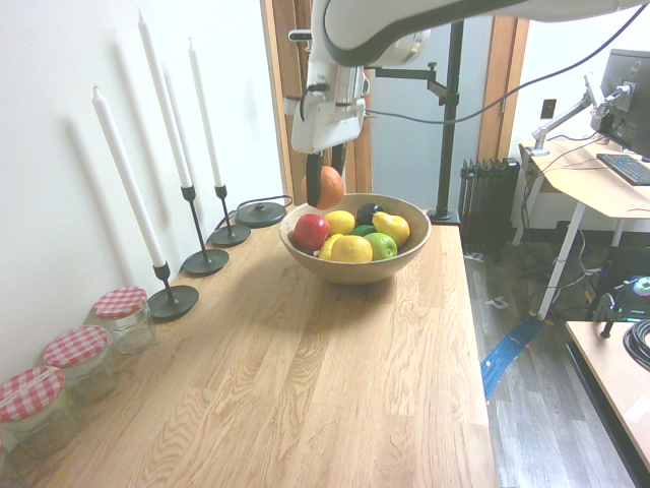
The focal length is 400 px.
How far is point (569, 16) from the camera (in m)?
0.431
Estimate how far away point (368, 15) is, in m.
0.437
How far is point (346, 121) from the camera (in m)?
0.661
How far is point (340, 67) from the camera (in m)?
0.572
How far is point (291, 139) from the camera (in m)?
0.576
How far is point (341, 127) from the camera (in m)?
0.649
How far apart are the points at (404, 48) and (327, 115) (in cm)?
14.5
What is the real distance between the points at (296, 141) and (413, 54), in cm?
19.9
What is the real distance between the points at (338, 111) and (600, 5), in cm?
34.3
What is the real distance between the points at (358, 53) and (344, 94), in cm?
12.6
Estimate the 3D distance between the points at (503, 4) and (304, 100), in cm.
25.7
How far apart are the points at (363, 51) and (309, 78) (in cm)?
15.7
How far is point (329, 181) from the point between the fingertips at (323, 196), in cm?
3.8
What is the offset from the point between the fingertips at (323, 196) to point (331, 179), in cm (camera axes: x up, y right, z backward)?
3.3, 1.5, -1.7
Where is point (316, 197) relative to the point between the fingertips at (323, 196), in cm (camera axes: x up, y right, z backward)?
-0.7, -1.2, 4.1
